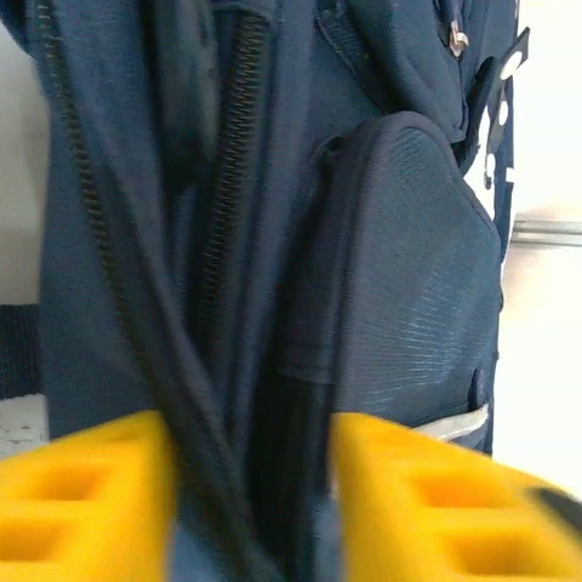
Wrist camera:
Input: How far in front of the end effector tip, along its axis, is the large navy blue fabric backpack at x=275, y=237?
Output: About 2.6 cm, forward only.
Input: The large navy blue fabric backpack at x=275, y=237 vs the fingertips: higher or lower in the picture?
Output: In the picture, the large navy blue fabric backpack at x=275, y=237 appears higher than the fingertips.
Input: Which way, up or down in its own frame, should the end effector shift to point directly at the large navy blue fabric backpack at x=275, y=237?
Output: The gripper should go up.
